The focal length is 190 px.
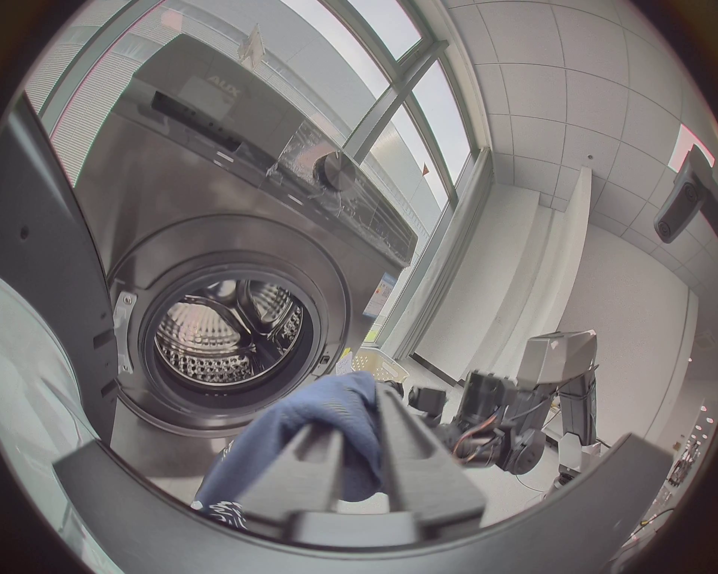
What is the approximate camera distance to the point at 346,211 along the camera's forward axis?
295mm

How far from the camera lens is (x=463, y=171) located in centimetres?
198.0

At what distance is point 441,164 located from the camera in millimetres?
1590

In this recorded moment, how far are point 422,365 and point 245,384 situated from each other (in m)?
2.35

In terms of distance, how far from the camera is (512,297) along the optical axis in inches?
80.64

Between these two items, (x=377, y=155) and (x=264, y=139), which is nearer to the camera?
(x=264, y=139)

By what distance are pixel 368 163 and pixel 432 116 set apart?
0.87 m

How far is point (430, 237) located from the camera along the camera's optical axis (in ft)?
6.95

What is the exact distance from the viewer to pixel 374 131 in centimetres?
94.4

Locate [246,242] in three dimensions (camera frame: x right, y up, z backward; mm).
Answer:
(-149, 58, -231)

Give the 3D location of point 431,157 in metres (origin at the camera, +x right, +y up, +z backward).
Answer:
(0.668, 1.187, -1.513)

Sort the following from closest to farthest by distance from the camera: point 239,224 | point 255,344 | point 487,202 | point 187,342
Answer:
point 239,224 → point 187,342 → point 255,344 → point 487,202

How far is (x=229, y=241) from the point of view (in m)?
0.22

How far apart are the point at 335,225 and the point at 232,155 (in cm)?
17.6

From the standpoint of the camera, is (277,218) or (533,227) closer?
(277,218)

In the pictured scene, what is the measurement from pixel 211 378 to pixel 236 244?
13.79 inches

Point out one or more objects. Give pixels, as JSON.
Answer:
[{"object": "cloth", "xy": [329, 419]}]

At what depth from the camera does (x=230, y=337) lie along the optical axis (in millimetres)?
547
